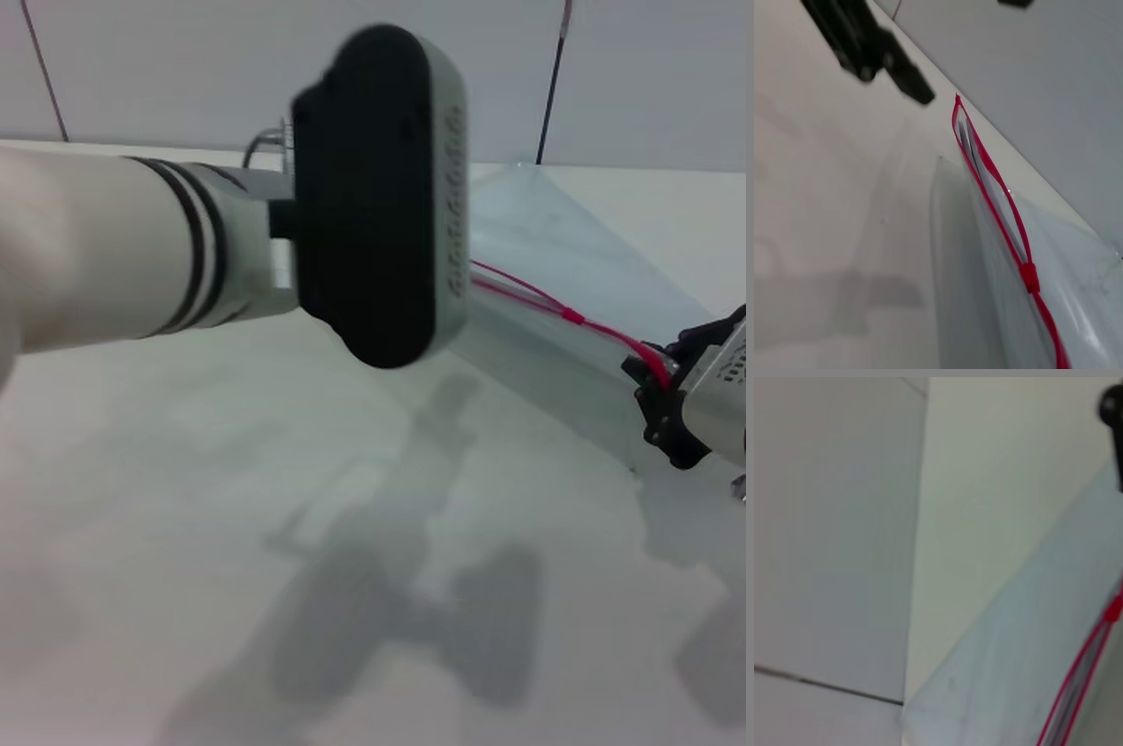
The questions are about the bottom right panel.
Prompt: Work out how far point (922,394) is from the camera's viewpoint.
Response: 59.4 centimeters

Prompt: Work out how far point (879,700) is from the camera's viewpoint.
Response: 47.1 centimeters

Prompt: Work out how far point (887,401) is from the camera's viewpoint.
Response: 54.6 centimeters

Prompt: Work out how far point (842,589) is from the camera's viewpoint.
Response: 46.2 centimeters

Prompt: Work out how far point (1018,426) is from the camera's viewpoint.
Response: 46.8 centimeters

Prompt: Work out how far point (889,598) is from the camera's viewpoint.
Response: 50.4 centimeters

